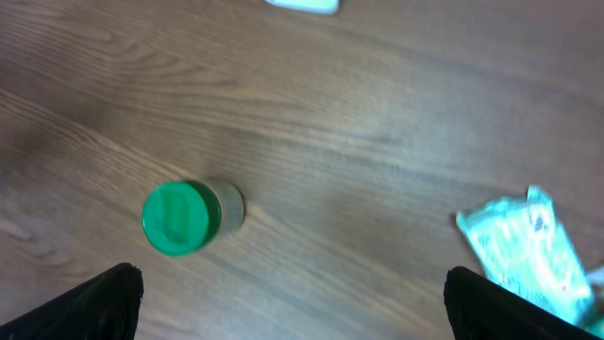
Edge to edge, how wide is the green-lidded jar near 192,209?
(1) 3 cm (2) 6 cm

2

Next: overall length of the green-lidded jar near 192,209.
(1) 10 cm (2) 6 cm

1

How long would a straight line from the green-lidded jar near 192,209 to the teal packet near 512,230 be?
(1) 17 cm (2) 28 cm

2

